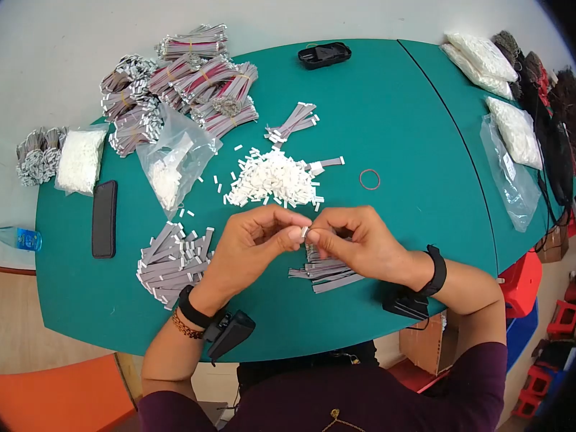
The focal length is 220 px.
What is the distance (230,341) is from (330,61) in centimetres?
49.8

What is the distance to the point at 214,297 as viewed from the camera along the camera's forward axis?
0.215 meters

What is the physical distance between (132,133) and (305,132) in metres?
0.326

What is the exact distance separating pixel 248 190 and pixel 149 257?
19.3cm

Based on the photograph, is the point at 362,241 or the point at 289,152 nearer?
the point at 362,241

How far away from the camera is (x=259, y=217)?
229 mm

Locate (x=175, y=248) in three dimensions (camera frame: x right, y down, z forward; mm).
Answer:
(-167, 50, 298)

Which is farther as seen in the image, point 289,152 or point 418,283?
point 289,152

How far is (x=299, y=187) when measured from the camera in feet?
1.052

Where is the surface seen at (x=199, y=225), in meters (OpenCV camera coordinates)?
(-0.138, 0.015, 0.327)

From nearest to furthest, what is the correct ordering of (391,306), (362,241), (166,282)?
(362,241) → (391,306) → (166,282)

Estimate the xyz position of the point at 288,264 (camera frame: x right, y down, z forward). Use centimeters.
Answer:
(0.1, 6.8, 30.6)

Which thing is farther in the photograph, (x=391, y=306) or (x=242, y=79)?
(x=242, y=79)

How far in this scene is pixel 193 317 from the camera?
223 mm

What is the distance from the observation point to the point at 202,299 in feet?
0.707

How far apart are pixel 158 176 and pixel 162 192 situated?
0.110 ft

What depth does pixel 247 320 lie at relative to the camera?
0.755 feet

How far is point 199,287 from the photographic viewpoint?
0.725 ft

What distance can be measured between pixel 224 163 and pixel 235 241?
0.583ft

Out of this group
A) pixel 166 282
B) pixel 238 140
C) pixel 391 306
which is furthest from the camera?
pixel 238 140

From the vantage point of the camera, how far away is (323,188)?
0.328 metres

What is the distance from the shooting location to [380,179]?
324 mm

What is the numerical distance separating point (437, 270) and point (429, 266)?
0.044ft
